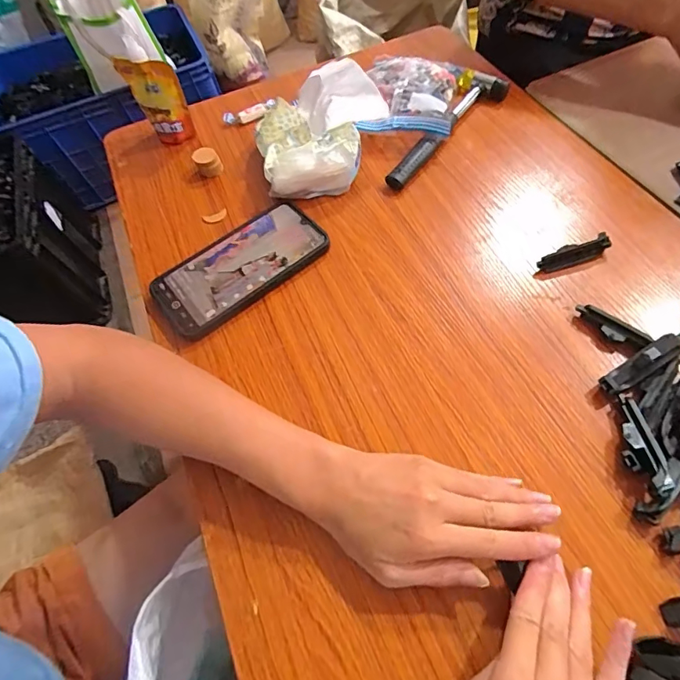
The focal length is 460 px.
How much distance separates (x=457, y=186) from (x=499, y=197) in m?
0.048

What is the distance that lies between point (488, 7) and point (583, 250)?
62.1cm

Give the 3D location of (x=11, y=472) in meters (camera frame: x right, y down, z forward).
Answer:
(-0.438, 0.171, 0.719)

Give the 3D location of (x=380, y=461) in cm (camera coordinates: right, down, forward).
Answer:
(3.0, 7.9, 32.5)

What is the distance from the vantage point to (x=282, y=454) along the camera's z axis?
0.325 meters

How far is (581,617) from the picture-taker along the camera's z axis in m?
0.274

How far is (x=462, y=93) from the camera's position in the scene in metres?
0.545

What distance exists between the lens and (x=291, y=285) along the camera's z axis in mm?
451

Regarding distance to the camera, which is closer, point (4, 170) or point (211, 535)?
point (211, 535)

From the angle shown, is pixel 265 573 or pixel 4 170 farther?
pixel 4 170

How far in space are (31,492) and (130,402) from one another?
50.0 cm

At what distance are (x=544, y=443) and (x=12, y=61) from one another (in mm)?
1982

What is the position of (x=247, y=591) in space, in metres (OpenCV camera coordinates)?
(-0.056, 0.160, 0.334)

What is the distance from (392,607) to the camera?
31.5 cm

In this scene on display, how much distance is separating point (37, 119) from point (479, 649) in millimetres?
1544

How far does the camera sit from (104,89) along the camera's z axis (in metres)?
1.274

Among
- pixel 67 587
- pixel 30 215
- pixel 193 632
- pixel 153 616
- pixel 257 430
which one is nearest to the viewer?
pixel 257 430

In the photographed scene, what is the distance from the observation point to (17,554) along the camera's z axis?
687 millimetres

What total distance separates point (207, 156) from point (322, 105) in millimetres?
149

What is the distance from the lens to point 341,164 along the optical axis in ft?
1.520

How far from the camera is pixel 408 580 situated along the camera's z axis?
0.297m

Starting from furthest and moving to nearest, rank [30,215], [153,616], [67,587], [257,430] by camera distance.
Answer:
[30,215] → [67,587] → [153,616] → [257,430]

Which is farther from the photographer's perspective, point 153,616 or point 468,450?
point 153,616
